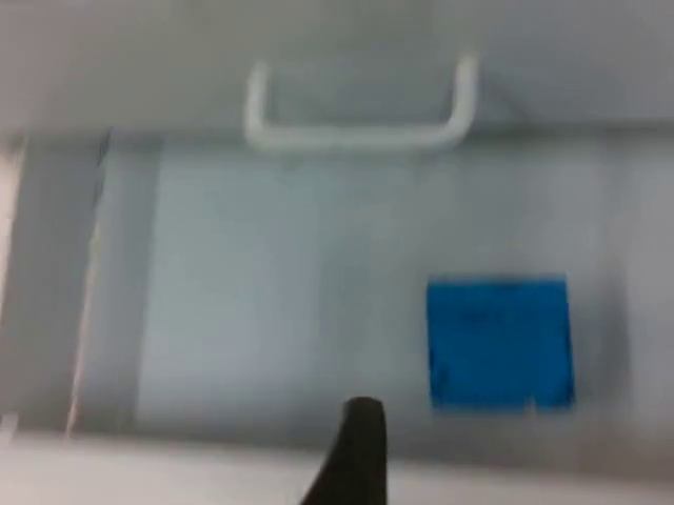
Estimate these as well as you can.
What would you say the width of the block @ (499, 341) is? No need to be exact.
5 centimetres.
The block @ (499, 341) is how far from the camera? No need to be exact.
23 centimetres.
